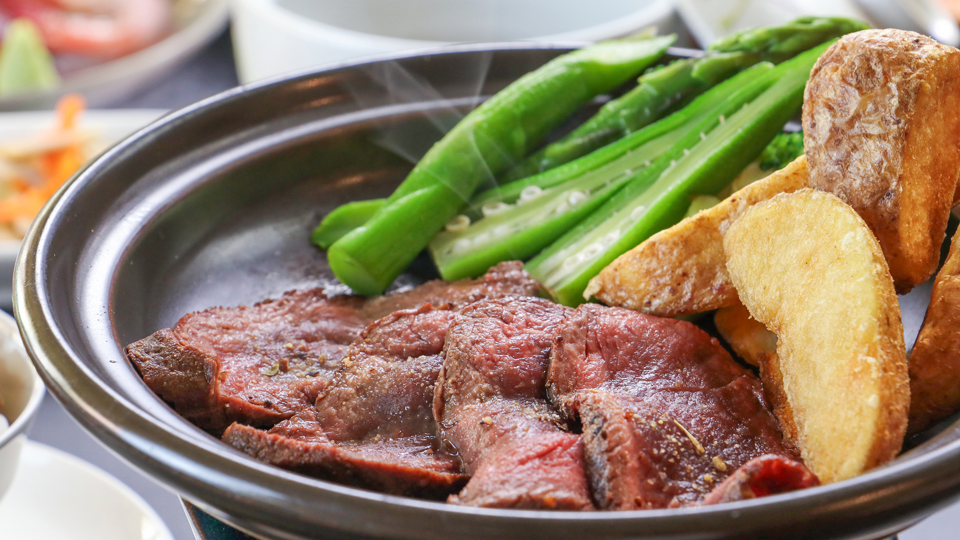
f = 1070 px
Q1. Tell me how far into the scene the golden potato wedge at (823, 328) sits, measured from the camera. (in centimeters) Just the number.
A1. 21.1

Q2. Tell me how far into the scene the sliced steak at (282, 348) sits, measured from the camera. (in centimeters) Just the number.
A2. 26.7

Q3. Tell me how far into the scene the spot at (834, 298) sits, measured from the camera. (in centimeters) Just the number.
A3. 21.1

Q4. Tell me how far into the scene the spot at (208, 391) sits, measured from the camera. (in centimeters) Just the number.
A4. 24.2

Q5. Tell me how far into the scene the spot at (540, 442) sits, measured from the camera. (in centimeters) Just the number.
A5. 21.2

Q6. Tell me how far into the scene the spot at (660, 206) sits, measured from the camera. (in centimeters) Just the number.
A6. 29.1

